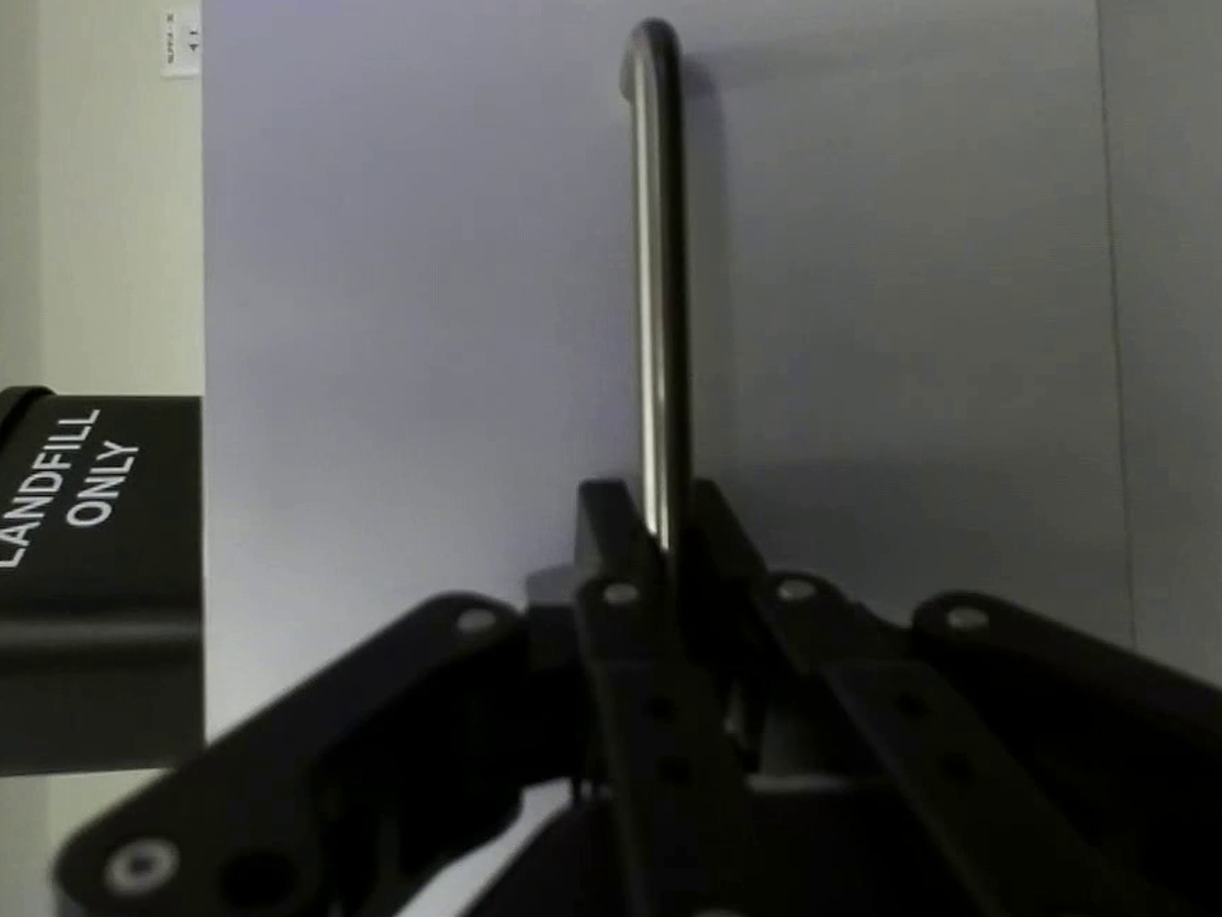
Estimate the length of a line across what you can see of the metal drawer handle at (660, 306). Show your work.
Actual size ≈ 8.3 cm
Endpoints: (648, 20), (672, 559)
Size in the image = √((672 − 648)² + (559 − 20)²) = 540 px
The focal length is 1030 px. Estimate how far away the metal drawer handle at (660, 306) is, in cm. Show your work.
Depth = focal length × actual size ÷ size in the image = 1030 × 8.3 ÷ 540 = 15.8 cm
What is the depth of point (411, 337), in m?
0.170
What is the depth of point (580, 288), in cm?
16.8
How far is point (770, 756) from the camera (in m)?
0.123
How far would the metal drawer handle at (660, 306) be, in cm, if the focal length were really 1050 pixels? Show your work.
Depth = focal length × actual size ÷ size in the image = 1050 × 8.3 ÷ 540 = 16.1 cm
